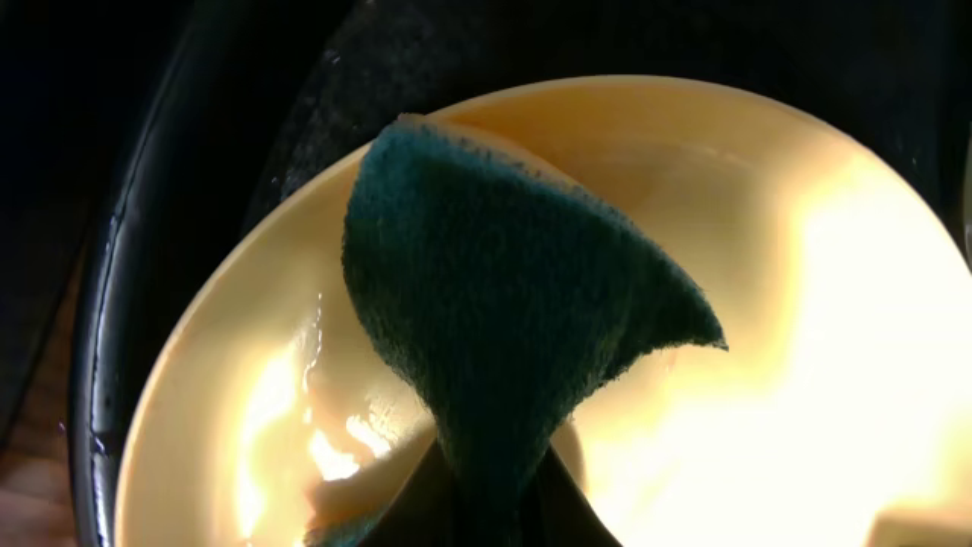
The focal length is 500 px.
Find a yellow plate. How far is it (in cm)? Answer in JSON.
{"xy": [784, 441], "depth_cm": 12.3}
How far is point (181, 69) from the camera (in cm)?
8.2
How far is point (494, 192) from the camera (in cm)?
6.9
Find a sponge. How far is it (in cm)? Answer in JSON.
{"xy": [514, 289], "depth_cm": 7.2}
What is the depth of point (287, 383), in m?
0.103
